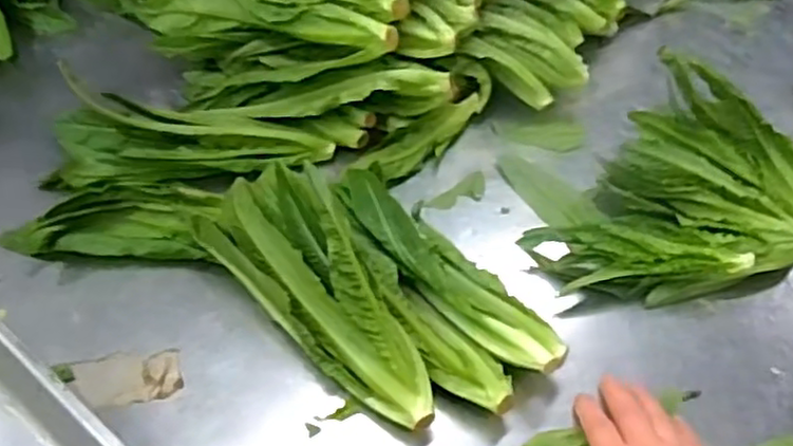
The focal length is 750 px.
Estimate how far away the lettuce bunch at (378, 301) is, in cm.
56.2
